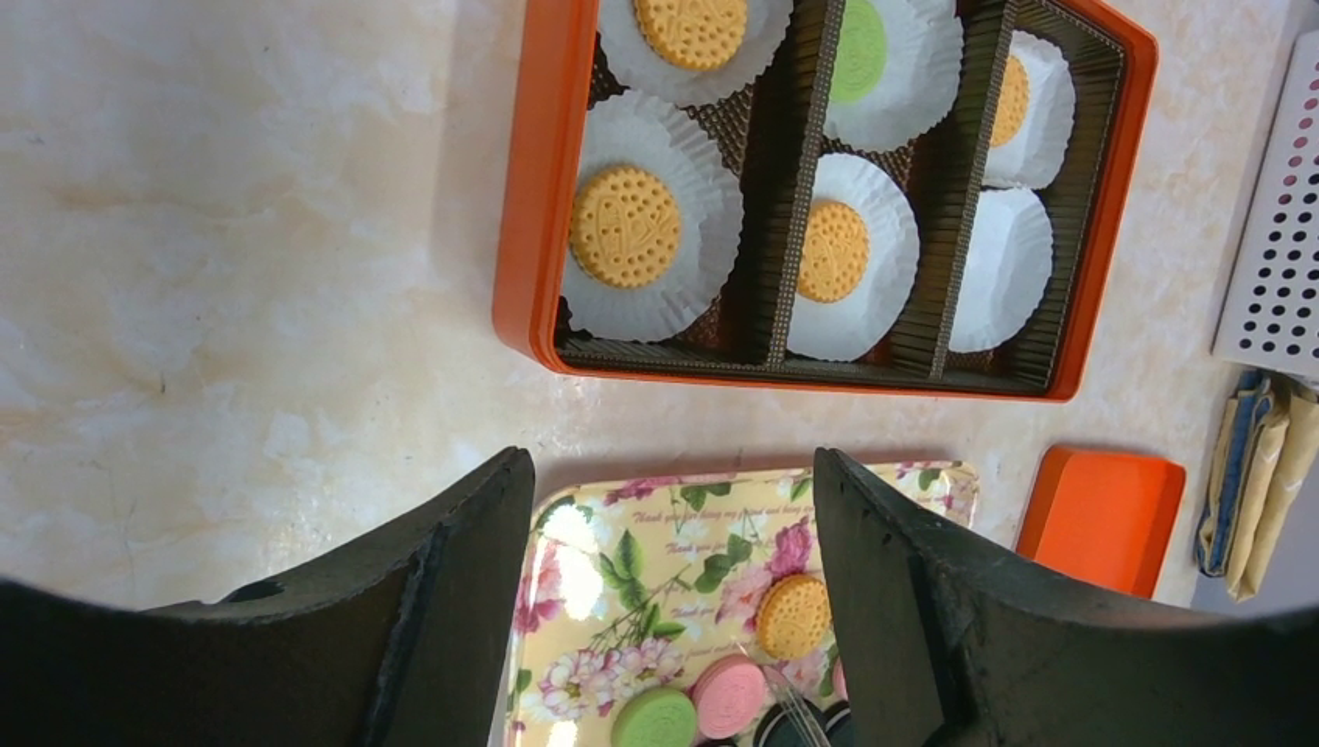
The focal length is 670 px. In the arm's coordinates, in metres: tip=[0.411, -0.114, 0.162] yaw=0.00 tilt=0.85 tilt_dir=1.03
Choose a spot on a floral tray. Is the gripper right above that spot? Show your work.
Floral tray: at (661, 553)
Where the gripper would land: (491, 369)
Offset right in the picture ≈ 0.079 m
Offset up in the picture ≈ -0.095 m
Picture right, in the arm's axes = (cos(yaw), sin(yaw)) = (cos(0.00), sin(0.00)) = (1.000, 0.000)
Picture up, in the arm's axes = (-sin(yaw), cos(yaw)) = (0.000, 1.000)
Move = offset right * picture right + offset up * picture up = 0.079 * (1.000, 0.000) + (-0.095) * (0.000, 1.000) = (0.079, -0.095) m
Target = tip + move = (0.411, -0.114) + (0.079, -0.095) = (0.490, -0.209) m
Distance to move = sqrt(0.079^2 + (-0.095)^2) = 0.124 m
Lined up (within 0.02 m)? 0.124 >= 0.02, so no
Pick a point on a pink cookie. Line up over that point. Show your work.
Pink cookie: at (730, 691)
Where the gripper would land: (491, 369)
Offset right in the picture ≈ 0.118 m
Offset up in the picture ≈ -0.181 m
Picture right, in the arm's axes = (cos(yaw), sin(yaw)) = (cos(0.00), sin(0.00)) = (1.000, 0.000)
Picture up, in the arm's axes = (-sin(yaw), cos(yaw)) = (0.000, 1.000)
Move = offset right * picture right + offset up * picture up = 0.118 * (1.000, 0.000) + (-0.181) * (0.000, 1.000) = (0.118, -0.181) m
Target = tip + move = (0.411, -0.114) + (0.118, -0.181) = (0.529, -0.295) m
Distance to move = sqrt(0.118^2 + (-0.181)^2) = 0.216 m
Already lined up (within 0.02 m)? 0.216 >= 0.02, so no
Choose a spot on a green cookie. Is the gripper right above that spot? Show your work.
Green cookie: at (666, 704)
Where the gripper would land: (491, 369)
Offset right in the picture ≈ 0.079 m
Offset up in the picture ≈ -0.174 m
Picture right, in the arm's axes = (cos(yaw), sin(yaw)) = (cos(0.00), sin(0.00)) = (1.000, 0.000)
Picture up, in the arm's axes = (-sin(yaw), cos(yaw)) = (0.000, 1.000)
Move = offset right * picture right + offset up * picture up = 0.079 * (1.000, 0.000) + (-0.174) * (0.000, 1.000) = (0.079, -0.174) m
Target = tip + move = (0.411, -0.114) + (0.079, -0.174) = (0.490, -0.288) m
Distance to move = sqrt(0.079^2 + (-0.174)^2) = 0.191 m
Lined up (within 0.02 m)? 0.191 >= 0.02, so no
